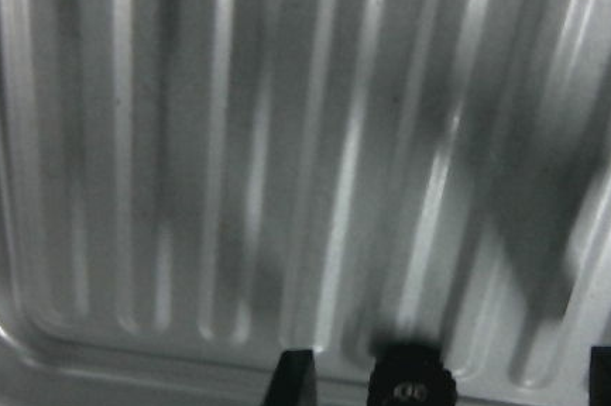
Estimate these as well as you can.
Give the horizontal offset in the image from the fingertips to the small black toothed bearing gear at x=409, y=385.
For the fingers to line up with the small black toothed bearing gear at x=409, y=385, the hand should shift 1.0 cm left.
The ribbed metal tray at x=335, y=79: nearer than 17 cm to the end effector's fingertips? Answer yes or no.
Yes.
